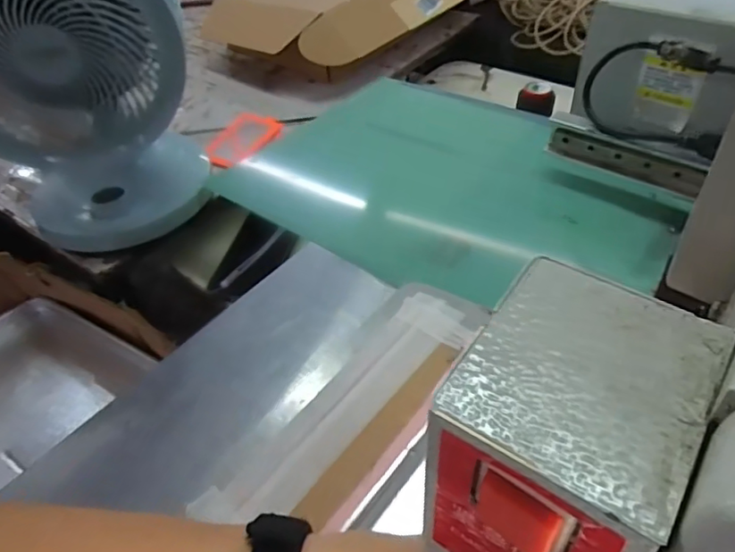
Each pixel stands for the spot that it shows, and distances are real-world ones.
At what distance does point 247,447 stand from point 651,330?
31.8 cm

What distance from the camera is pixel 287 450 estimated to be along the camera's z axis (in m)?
0.37

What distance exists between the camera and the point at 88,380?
563 mm

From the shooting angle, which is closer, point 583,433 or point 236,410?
point 583,433

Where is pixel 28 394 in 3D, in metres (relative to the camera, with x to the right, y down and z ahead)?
(-0.337, 0.116, 0.563)

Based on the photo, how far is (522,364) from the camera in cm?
11.6

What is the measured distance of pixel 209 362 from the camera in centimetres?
41.9

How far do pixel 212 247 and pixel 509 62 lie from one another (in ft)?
2.19

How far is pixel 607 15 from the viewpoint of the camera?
0.55m

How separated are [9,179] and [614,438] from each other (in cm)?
79.3

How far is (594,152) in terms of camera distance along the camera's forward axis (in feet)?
1.71

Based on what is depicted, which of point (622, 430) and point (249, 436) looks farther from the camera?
point (249, 436)

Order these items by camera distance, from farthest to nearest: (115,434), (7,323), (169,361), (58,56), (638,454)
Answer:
(7,323)
(58,56)
(169,361)
(115,434)
(638,454)

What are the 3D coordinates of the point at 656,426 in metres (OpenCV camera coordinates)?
(0.052, 0.027, 0.106)

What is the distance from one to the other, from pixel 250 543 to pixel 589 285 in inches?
7.22

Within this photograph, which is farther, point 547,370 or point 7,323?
point 7,323

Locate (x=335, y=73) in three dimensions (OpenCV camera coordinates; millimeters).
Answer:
(-48, -300, 824)

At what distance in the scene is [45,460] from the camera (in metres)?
0.37

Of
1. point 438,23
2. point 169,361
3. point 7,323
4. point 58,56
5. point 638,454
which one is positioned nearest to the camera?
point 638,454

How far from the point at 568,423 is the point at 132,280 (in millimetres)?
570

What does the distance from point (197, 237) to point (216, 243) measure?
2.6 centimetres

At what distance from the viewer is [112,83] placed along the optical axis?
51.8 cm

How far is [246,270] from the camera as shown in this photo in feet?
2.07
